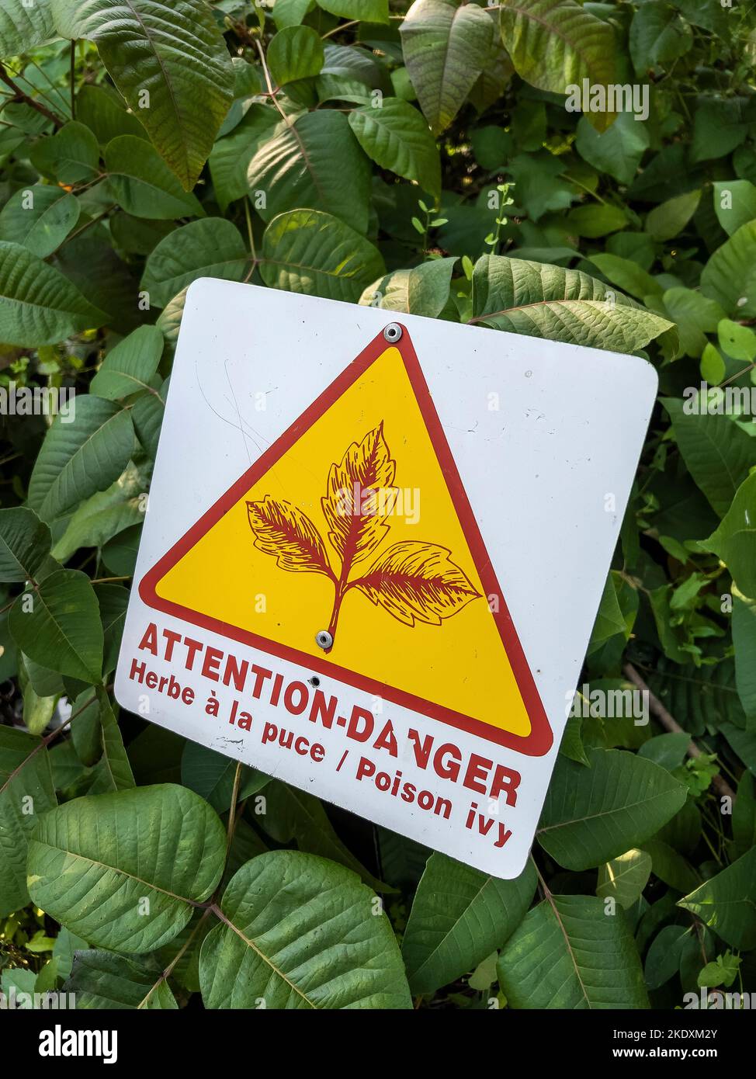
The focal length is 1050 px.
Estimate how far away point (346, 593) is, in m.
0.622
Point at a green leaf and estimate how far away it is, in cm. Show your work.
Location: (301, 941)
Opposite edges: (215, 928), (400, 959)
Span in pixels = sqrt((400 - 215)**2 + (959 - 928)**2) = 188 px
Real span ~ 11.0 cm
Depth = focal length * real span / span in pixels = 1050 * 11.0 / 188 = 61.4 cm
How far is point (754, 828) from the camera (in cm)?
75.9
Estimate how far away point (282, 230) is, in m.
0.746
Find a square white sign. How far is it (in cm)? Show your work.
Location: (379, 555)
Opposite edges: (348, 304), (417, 840)
Span in pixels = sqrt((417 - 348)**2 + (840 - 304)**2) = 540 px
Real span ~ 31.6 cm
Depth = focal length * real span / span in pixels = 1050 * 31.6 / 540 = 61.4 cm
